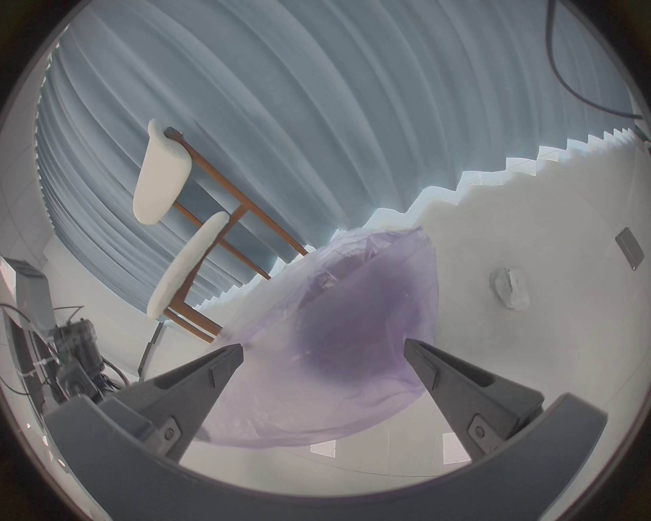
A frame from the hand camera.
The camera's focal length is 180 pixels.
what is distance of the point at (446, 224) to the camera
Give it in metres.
0.502
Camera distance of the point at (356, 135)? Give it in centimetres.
46.5
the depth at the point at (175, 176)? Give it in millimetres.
417
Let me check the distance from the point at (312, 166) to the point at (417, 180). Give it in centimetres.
39.3
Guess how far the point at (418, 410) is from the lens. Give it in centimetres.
26.6
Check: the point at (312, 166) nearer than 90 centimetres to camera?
Yes.
